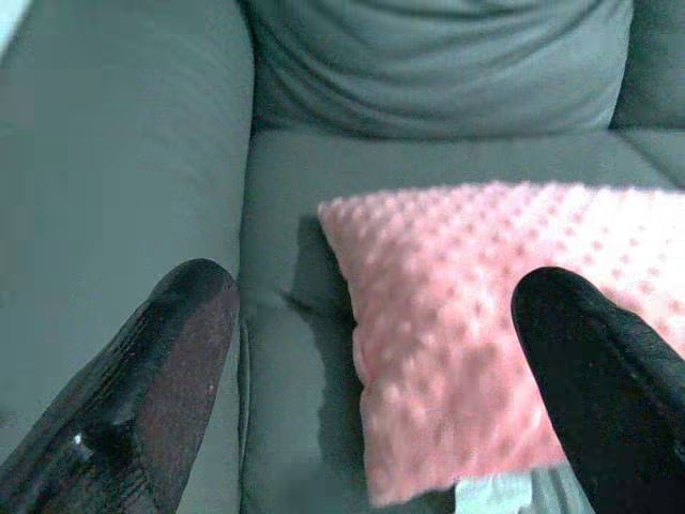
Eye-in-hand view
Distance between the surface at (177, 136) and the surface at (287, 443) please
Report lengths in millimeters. It's about 234 millimeters.
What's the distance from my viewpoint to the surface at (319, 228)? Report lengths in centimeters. Looks like 40.6 centimeters.
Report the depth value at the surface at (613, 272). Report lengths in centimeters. Maybe 29.3 centimeters.
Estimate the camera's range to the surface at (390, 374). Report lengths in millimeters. The camera is 263 millimeters from the surface at (390, 374).
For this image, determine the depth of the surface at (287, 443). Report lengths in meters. About 0.282 meters.
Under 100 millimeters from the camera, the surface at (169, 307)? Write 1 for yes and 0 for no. 1
